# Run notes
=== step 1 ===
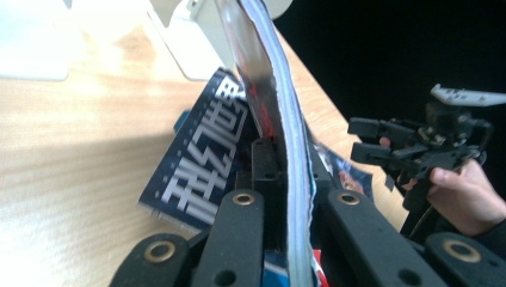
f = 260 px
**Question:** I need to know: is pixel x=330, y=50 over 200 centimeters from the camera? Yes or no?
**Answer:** no

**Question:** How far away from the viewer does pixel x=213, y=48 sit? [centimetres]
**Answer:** 41.6 centimeters

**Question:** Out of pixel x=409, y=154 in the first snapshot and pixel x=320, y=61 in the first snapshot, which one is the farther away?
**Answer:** pixel x=320, y=61 in the first snapshot

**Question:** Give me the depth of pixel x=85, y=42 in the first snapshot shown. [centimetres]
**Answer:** 27.3 centimeters

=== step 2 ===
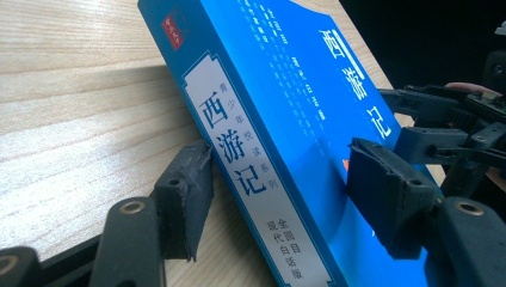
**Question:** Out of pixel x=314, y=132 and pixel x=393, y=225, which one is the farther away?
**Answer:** pixel x=314, y=132

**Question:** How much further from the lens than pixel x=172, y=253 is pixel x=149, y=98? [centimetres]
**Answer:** 5.0 centimeters

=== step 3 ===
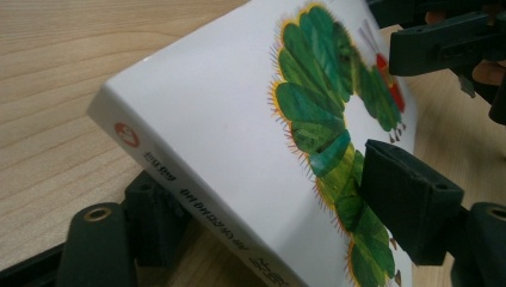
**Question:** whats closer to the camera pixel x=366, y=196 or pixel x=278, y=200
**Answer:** pixel x=278, y=200

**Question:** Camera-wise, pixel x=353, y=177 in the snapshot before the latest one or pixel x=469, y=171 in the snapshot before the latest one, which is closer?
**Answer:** pixel x=353, y=177 in the snapshot before the latest one

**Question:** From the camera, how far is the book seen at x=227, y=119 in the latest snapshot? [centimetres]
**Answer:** 6.4 centimeters

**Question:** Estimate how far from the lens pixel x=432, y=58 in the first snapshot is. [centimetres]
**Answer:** 93.7 centimeters

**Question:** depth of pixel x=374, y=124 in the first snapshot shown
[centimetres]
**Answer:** 36.0 centimeters

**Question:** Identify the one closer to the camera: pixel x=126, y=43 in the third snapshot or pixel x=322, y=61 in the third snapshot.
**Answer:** pixel x=322, y=61 in the third snapshot

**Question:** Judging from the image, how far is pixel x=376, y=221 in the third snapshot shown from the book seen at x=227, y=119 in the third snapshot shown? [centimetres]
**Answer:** 7.1 centimeters

